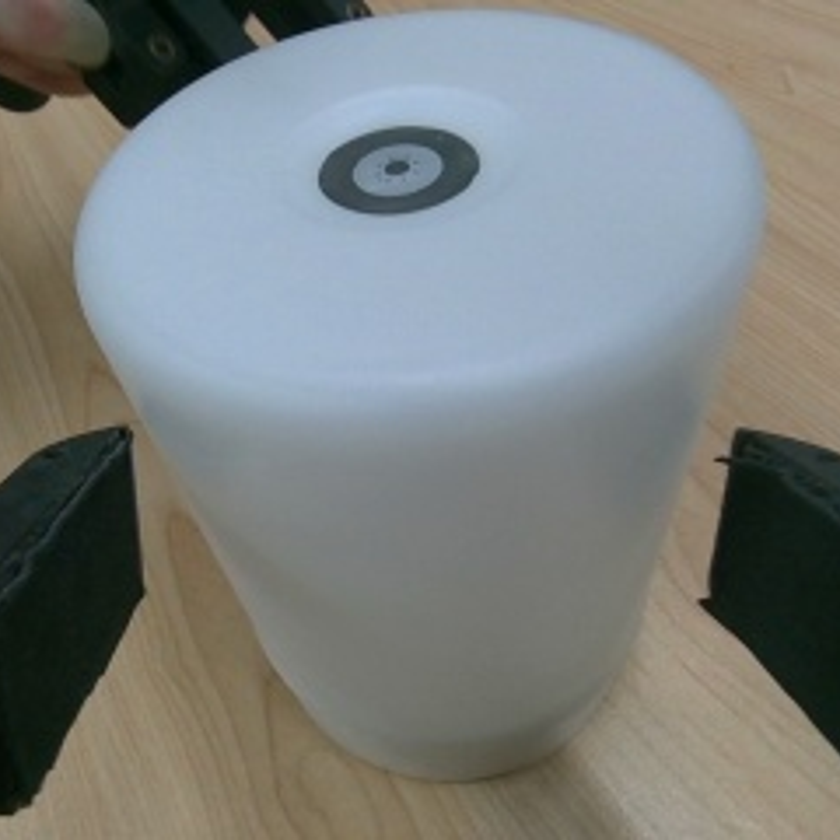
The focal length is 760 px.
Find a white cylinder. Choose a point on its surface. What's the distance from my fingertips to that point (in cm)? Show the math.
Where the fingertips would meet: at (419, 463), depth ≈ 11.2 cm
White cylinder: at (418, 236), depth ≈ 7.1 cm
Forward = object depth - fingertip depth = 7.1 - 11.2 = -4.1 cm
Right of the fingertips ≈ -0.3 cm
Down from the fingertips ≈ -2.4 cm
Distance = √(forward² + right² + down²) = √((-4.1)² + (-0.3)² + (-2.4)²) = 4.8 cm
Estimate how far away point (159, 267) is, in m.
0.072
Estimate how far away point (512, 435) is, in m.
0.063
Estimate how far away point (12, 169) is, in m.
0.352
